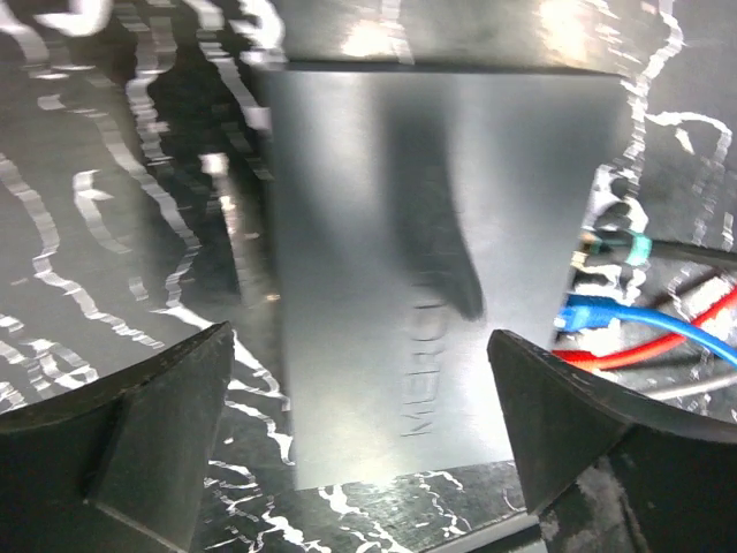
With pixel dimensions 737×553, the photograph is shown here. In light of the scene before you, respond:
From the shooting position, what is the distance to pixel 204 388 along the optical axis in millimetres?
120

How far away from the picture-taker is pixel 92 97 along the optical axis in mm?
122

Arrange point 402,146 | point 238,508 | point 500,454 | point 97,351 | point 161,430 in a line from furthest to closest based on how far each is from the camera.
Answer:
point 238,508 → point 500,454 → point 97,351 → point 402,146 → point 161,430

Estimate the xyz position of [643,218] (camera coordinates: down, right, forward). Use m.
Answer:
(-0.025, 0.109, 0.178)

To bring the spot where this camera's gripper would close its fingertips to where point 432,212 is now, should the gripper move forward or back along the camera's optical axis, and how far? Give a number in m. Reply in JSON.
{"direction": "back", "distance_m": 0.018}

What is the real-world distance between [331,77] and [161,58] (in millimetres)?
50

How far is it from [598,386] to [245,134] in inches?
4.55

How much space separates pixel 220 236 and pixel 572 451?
0.390ft

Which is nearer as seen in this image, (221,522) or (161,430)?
(161,430)

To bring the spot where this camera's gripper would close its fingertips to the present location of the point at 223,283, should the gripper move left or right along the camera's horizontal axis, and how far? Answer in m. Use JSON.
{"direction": "left", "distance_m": 0.050}

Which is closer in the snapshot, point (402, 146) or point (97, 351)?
point (402, 146)

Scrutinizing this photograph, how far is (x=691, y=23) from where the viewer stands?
14.3 centimetres

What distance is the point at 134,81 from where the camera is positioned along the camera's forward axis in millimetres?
122

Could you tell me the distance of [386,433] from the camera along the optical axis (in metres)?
0.18

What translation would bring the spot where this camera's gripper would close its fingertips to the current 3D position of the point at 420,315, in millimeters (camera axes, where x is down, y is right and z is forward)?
(-8, 19, 0)

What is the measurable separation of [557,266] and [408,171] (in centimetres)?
6.4

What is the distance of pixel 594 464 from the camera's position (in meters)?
0.08

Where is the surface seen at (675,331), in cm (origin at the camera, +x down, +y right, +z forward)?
(2.1, 13.0, 18.9)

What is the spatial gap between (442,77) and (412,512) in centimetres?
22.9

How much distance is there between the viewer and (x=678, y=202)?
0.583 ft

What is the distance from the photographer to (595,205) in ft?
0.56

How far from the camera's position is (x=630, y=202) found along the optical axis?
17.3cm

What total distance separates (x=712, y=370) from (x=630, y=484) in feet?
0.72

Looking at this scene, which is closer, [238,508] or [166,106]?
[166,106]

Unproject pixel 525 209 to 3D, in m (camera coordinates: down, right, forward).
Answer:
(-0.022, 0.047, 0.137)

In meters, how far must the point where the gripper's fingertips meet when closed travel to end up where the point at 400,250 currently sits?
0.03

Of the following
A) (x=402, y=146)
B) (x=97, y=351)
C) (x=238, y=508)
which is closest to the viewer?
(x=402, y=146)
